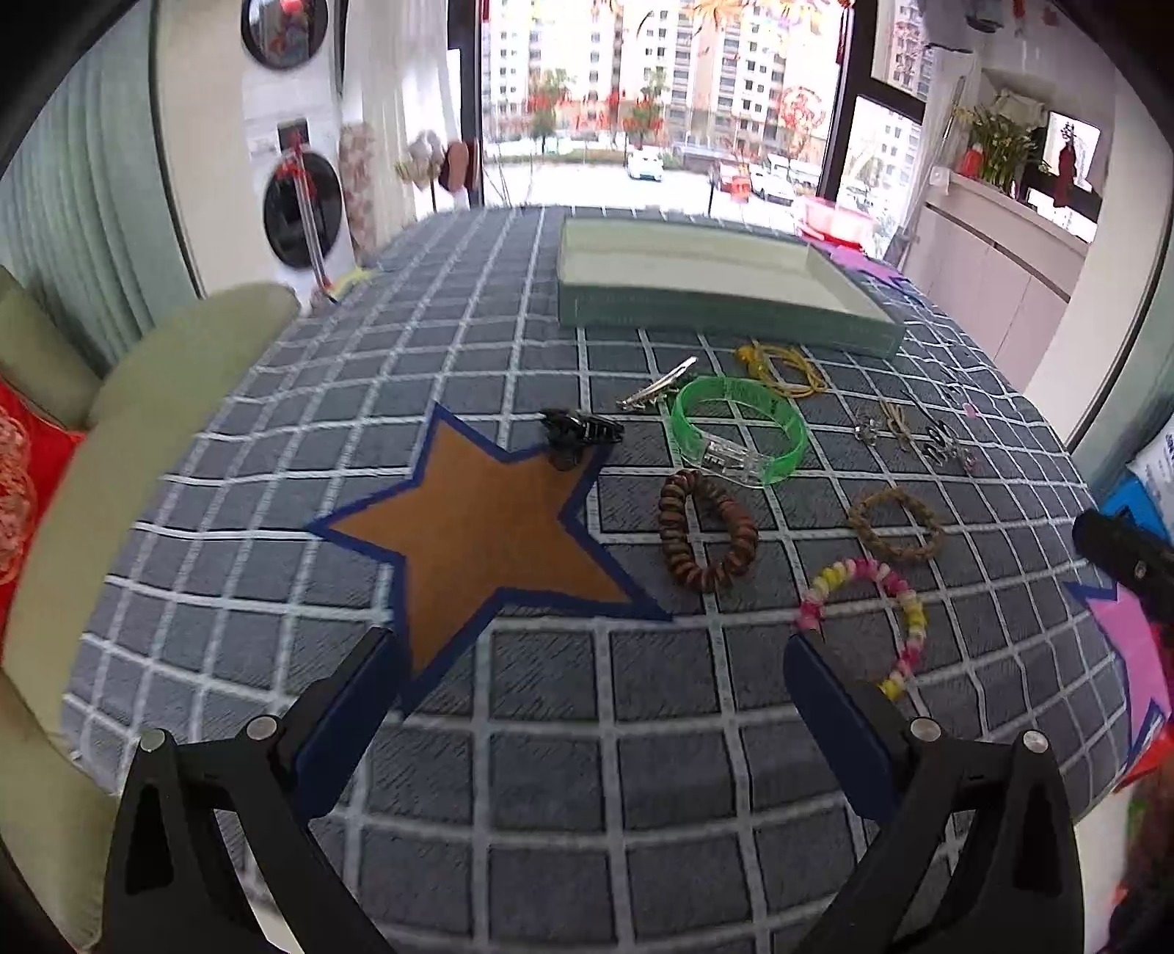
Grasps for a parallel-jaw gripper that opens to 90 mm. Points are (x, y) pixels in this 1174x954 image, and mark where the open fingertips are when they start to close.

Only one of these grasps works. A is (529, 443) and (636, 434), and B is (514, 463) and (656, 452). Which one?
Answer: A

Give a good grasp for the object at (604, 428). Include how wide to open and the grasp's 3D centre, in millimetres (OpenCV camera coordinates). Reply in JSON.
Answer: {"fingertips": [[537, 481], [597, 405]], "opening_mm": 62, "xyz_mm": [-11, -31, 221]}

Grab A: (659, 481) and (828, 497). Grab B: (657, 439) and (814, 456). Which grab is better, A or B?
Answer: B

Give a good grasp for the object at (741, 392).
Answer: [[660, 402], [815, 459]]

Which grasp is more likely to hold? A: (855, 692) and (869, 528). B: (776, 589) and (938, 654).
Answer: B

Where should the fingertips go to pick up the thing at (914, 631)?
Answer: [[779, 570], [938, 625]]

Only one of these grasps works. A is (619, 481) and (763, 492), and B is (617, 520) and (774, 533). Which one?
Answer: B

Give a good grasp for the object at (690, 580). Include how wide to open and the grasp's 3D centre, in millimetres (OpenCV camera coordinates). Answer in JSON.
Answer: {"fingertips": [[632, 531], [762, 530]], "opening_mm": 57, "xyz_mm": [45, 12, 185]}

